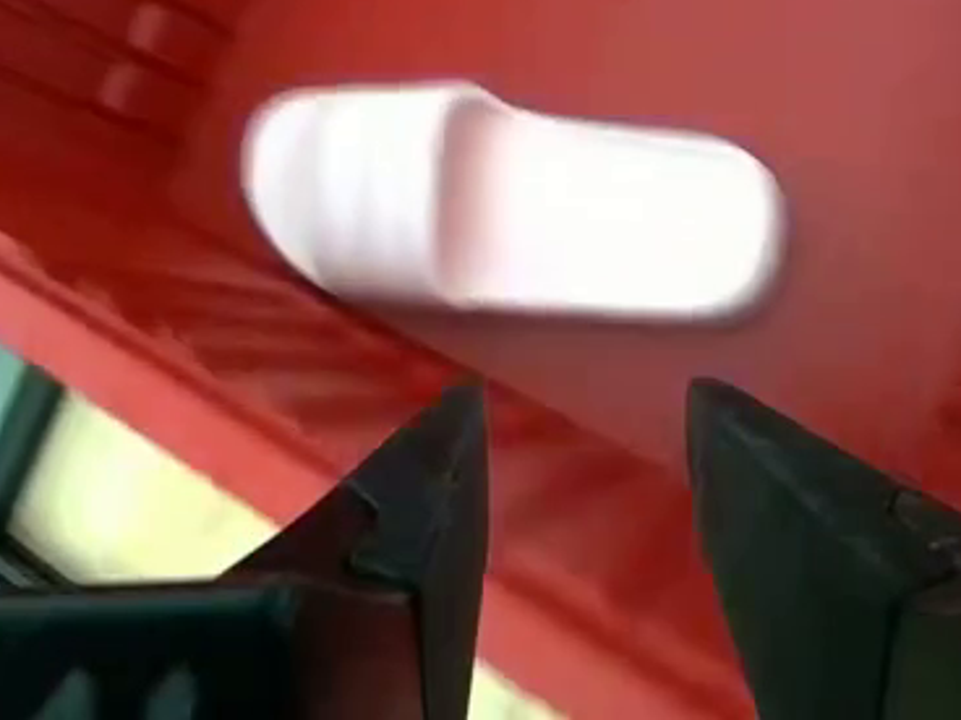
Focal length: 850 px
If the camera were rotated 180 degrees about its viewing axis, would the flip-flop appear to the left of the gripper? no
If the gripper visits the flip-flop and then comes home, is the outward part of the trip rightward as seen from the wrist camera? no
